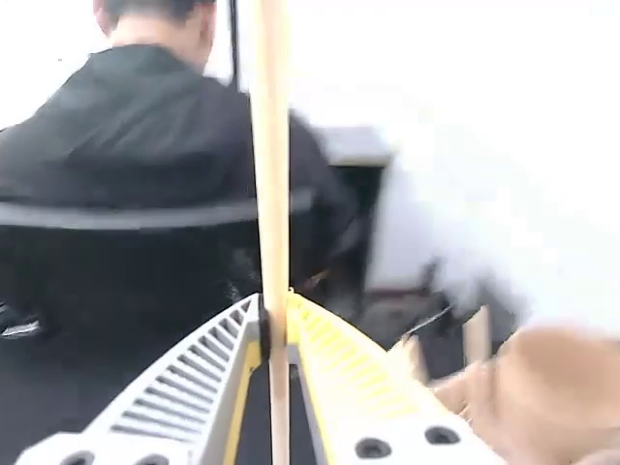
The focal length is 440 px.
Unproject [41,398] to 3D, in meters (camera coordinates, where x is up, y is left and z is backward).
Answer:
(-0.170, 0.255, -0.436)

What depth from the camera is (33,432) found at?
399mm

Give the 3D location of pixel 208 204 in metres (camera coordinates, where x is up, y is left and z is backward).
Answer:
(0.026, 0.108, -0.523)

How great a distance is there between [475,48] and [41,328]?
0.97m

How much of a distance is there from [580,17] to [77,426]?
34.28 inches

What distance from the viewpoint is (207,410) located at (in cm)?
8.1

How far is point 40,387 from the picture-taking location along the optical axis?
0.45 m

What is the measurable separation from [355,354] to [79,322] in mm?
541

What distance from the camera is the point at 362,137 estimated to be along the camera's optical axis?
1506 millimetres

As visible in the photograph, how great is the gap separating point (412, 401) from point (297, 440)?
14.12 inches

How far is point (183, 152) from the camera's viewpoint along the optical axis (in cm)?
49.6

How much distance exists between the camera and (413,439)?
7.2 cm

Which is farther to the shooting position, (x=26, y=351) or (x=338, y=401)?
(x=26, y=351)

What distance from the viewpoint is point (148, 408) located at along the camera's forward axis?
82mm

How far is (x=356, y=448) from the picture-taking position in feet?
0.24

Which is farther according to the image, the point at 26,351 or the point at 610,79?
the point at 610,79
